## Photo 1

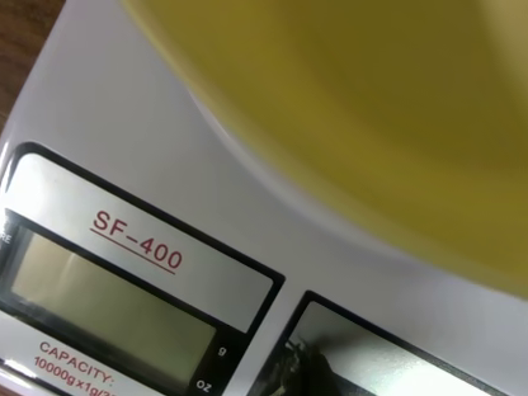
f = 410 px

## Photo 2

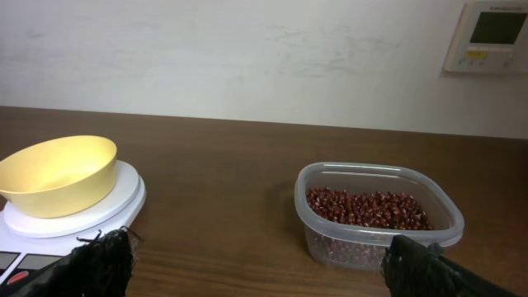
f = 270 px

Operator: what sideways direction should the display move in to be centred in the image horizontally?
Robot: left
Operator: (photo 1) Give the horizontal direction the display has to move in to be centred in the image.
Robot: right
